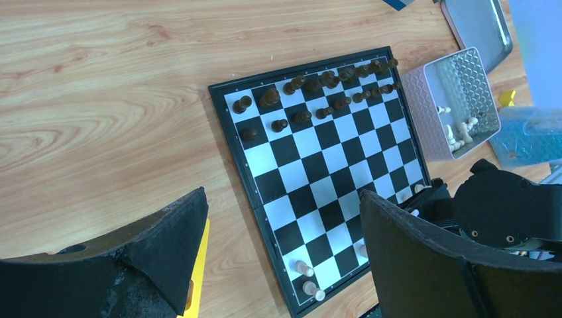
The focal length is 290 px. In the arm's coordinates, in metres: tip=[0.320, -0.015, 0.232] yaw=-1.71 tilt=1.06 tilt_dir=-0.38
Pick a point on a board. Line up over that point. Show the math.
Board: pixel (307, 165)
Spot straight below the gripper: (211, 195)
Gap right in the image ≈ 0.122 m
Gap up in the image ≈ 0.041 m
Image right, in the arm's axes = (cos(yaw), sin(yaw)) = (cos(-1.71), sin(-1.71)) = (-0.139, -0.990)
Image up, in the arm's axes = (-sin(yaw), cos(yaw)) = (0.990, -0.139)
Move = gap right × image right + gap up × image up = 0.122 × (-0.139, -0.990) + 0.041 × (0.990, -0.139) = (0.024, -0.126) m
New position = tip + move = (0.320, -0.015) + (0.024, -0.126) = (0.344, -0.141) m
Length of the move = √(0.024² + (-0.126)²) = 0.128 m
Lined up to begin with (within 0.02 m)? 0.128 ≥ 0.02, so no
